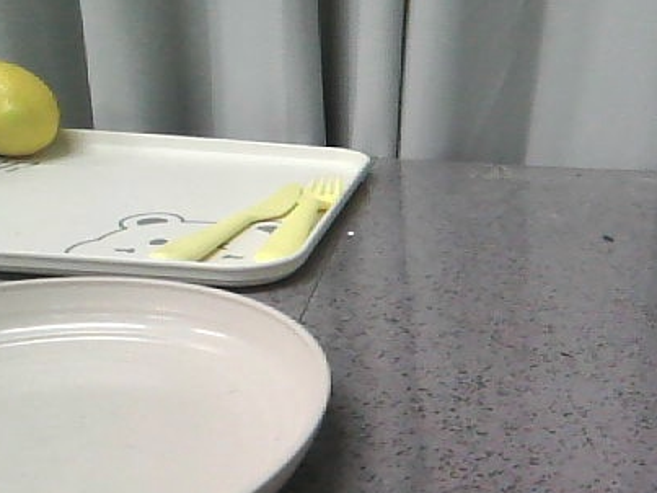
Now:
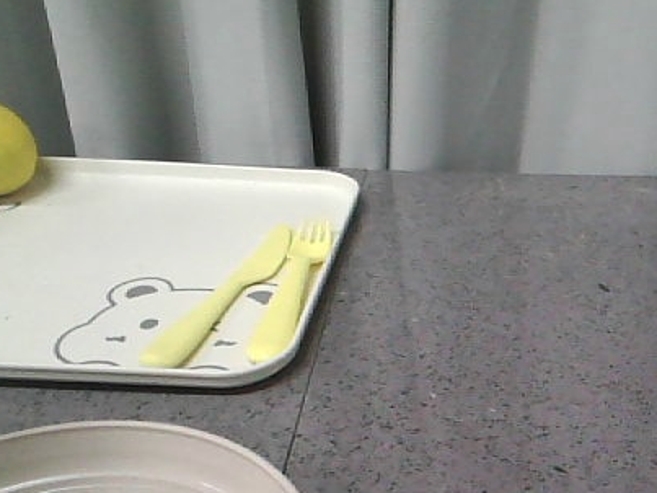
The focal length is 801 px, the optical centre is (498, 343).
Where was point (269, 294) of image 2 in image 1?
[276, 228]
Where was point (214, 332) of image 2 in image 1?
[222, 249]
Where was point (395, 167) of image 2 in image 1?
[404, 156]
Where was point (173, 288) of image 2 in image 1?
[184, 220]
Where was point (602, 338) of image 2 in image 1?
[607, 271]
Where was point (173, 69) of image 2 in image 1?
[195, 59]
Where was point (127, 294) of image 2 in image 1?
[139, 222]
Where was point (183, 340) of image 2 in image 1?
[191, 249]
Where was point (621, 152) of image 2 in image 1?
[624, 149]
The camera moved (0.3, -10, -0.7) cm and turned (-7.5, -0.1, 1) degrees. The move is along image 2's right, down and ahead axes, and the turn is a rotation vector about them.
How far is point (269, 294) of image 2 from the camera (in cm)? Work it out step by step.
Match in image 1: (276, 228)
Lens distortion: small
Corrected for the turn = (276, 228) rotated by (7.5, 0.1, -1) degrees = (268, 122)
Shift in y = 122 - 294 = -172 px
Pixels from centre = 122 - 343 = -221 px
Depth = (focal length * move down - pixels from centre * move ahead) / shift = (801 * (-10) - (-221) * (-0.7)) / (-172) = (-8010 - 154.7) / (-172) = -8164.7 / (-172) = 47.5 cm
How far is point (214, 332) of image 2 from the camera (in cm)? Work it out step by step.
Match in image 1: (222, 249)
Lens distortion: small
Corrected for the turn = (222, 249) rotated by (7.5, 0.1, -1) degrees = (214, 146)
Shift in y = 146 - 332 = -186 px
Pixels from centre = 146 - 343 = -197 px
Depth = (focal length * move down - pixels from centre * move ahead) / shift = (801 * (-10) - (-197) * (-0.7)) / (-186) = (-8010 - 137.9) / (-186) = -8147.9 / (-186) = 43.8 cm
